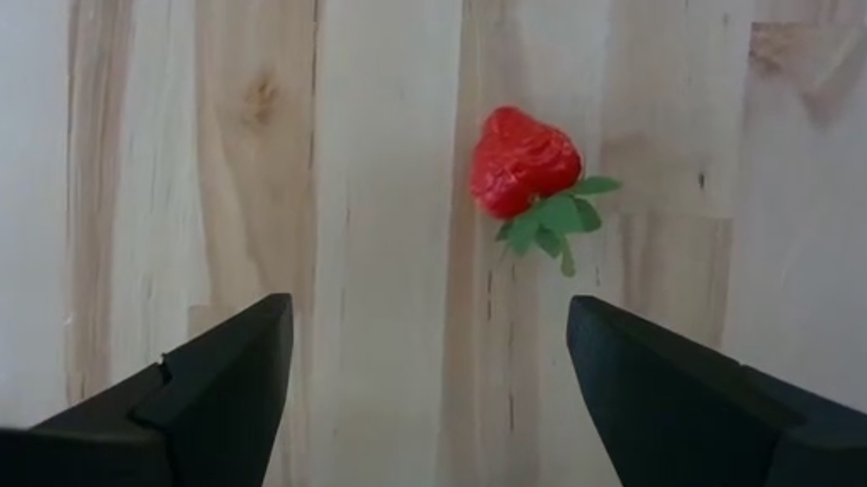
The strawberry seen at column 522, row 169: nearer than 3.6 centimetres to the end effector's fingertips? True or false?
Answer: false
